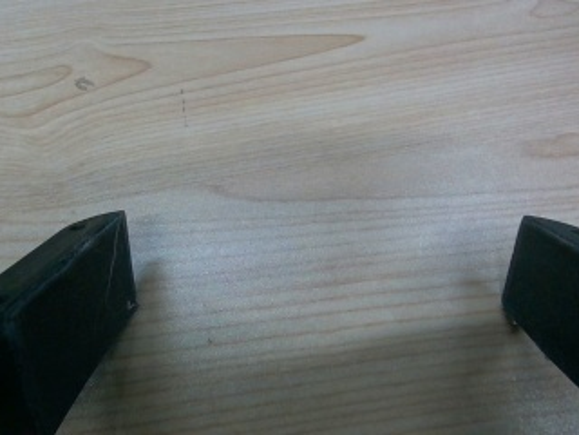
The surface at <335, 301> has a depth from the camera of 9.5 cm.
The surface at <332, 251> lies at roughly 10.1 cm from the camera.
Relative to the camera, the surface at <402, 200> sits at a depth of 10.7 cm.
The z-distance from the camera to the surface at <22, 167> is 10.9 cm.
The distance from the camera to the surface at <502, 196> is 10.8 cm.
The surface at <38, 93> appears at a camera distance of 12.1 cm.
